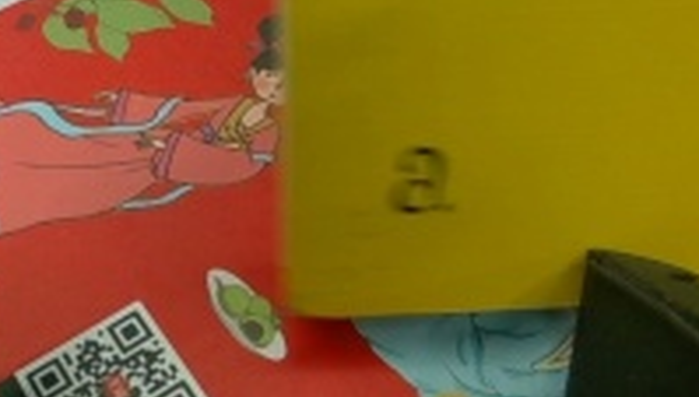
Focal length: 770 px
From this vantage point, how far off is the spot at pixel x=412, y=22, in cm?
9.5
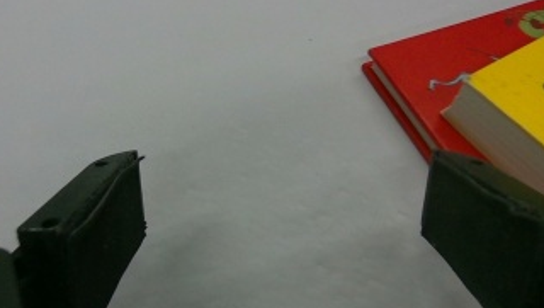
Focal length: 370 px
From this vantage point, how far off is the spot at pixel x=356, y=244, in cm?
11.3
